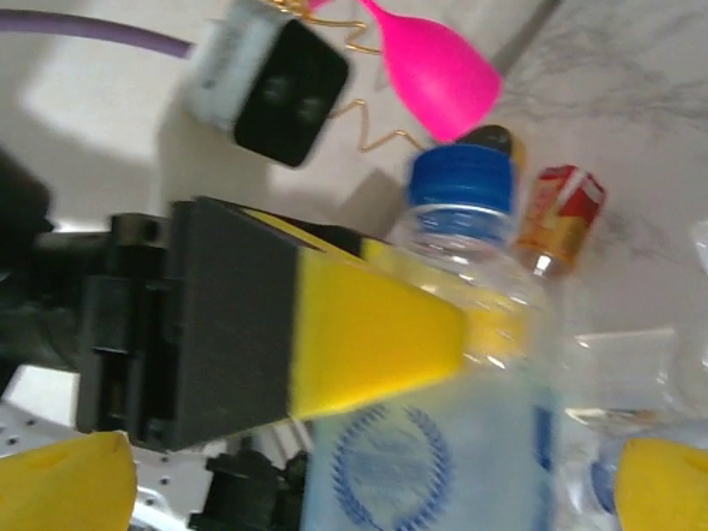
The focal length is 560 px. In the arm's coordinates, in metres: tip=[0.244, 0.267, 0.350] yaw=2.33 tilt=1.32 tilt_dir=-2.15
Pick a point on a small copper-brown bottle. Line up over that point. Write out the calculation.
Small copper-brown bottle: pixel (557, 208)
Spot straight below the gripper: (508, 529)
Gap right in the image ≈ -0.036 m (as if seen from straight overhead; perspective puts the point's pixel right of the landing spot)
Gap up in the image ≈ 0.340 m
Image right, in the arm's axes = (cos(yaw), sin(yaw)) = (cos(2.33), sin(2.33)) = (-0.688, 0.725)
Image up, in the arm's axes = (-sin(yaw), cos(yaw)) = (-0.725, -0.688)
Move = gap right · image right + gap up · image up = -0.036 · (-0.688, 0.725) + 0.340 · (-0.725, -0.688) = (-0.222, -0.260) m
Target = tip + move = (0.244, 0.267) + (-0.222, -0.260) = (0.022, 0.007) m
Distance to move = √((-0.222)² + (-0.260)²) = 0.342 m
Lined up to begin with (within 0.02 m)? 0.342 ≥ 0.02, so no
